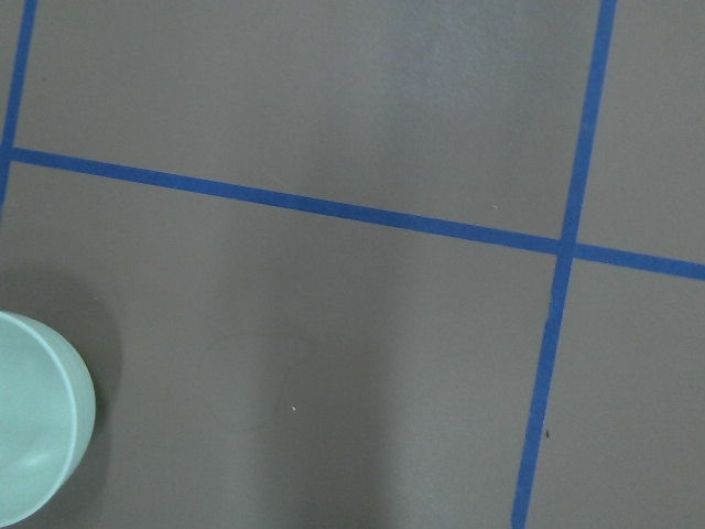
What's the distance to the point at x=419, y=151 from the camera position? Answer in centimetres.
33.9 cm from the camera.

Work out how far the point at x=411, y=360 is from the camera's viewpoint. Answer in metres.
Roughly 0.341 m from the viewpoint.

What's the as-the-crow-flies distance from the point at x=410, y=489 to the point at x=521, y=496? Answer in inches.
It comes to 2.9 in.

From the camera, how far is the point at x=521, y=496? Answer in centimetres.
It's 33.4 cm away.

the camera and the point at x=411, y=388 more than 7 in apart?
yes

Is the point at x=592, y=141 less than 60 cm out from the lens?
yes

